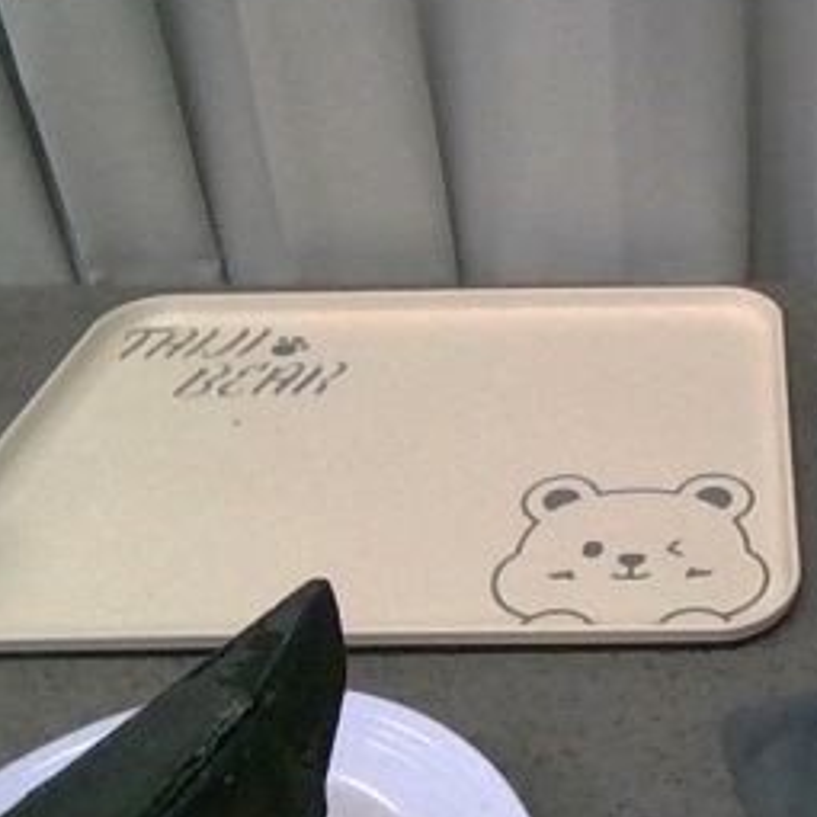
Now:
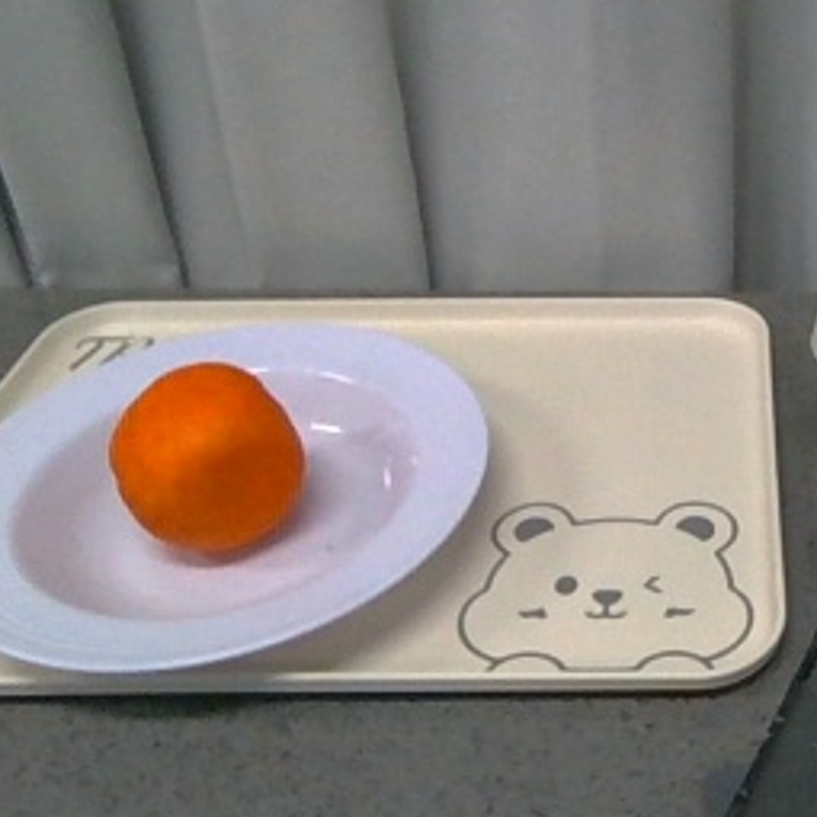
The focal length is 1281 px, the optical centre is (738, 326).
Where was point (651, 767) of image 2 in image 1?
[674, 712]
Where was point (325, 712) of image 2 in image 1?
[368, 665]
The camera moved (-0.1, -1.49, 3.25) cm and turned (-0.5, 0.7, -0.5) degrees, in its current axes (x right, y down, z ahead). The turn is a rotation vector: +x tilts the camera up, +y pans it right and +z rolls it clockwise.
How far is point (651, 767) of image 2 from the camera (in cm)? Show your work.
In image 1: (674, 712)
Lens distortion: small
With the camera's turn undone = (674, 712) rotated by (0.5, -0.7, 0.5) degrees = (655, 699)
Disparity in y = 699 − 767 = -68 px
Pixels from centre = 699 − 326 = 373 px
Depth = (focal length × move down − pixels from centre × move ahead) ÷ disparity = (1281 × (-1.49) − 373 × 3.25) ÷ (-68) = (-1908.69 − 1212.25) ÷ (-68) = -3120.94 ÷ (-68) = 45.9 cm
